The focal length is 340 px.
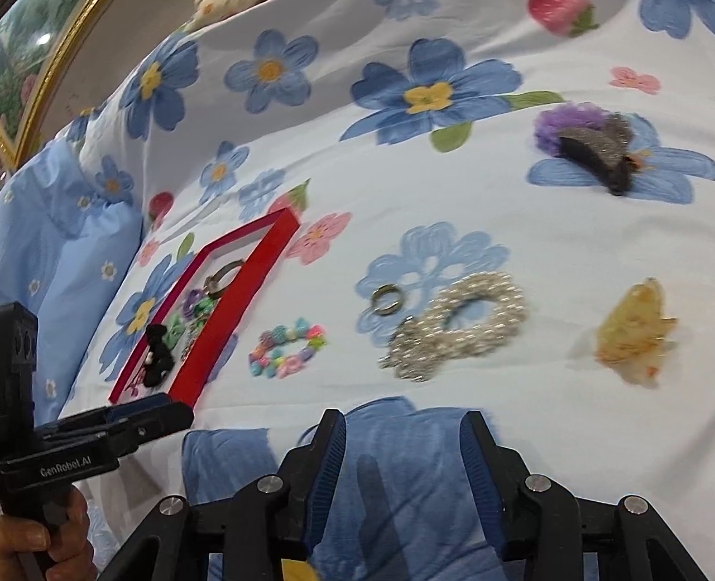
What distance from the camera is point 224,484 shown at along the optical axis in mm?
164

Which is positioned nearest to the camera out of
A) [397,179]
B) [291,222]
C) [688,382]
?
[688,382]

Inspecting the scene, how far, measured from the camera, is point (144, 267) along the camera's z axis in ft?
2.217

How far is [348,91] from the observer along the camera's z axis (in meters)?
0.527

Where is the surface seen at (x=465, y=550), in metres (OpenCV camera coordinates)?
(0.037, 0.094, 0.095)

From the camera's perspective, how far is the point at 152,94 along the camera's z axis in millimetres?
559

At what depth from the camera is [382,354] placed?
0.674ft

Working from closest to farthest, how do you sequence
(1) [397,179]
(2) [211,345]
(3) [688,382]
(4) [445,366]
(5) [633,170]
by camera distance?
1. (3) [688,382]
2. (4) [445,366]
3. (5) [633,170]
4. (2) [211,345]
5. (1) [397,179]

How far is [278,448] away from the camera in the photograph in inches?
6.16

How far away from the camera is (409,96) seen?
481 mm

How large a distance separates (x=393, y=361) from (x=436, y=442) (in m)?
0.073

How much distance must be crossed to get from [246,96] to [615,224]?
2.059ft

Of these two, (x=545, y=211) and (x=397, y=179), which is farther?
(x=397, y=179)

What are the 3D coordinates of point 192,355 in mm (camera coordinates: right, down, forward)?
(-150, 54, 281)

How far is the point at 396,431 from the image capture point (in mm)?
140

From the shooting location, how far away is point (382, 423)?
0.150 metres

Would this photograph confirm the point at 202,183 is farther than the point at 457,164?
Yes

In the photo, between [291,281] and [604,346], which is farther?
[291,281]

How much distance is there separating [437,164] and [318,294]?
0.182 meters

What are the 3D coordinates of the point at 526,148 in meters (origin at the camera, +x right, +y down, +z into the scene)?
(0.161, -0.146, 0.290)

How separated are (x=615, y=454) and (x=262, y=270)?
34.5cm

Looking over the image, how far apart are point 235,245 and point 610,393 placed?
1.573 ft

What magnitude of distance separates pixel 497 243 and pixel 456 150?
165 millimetres
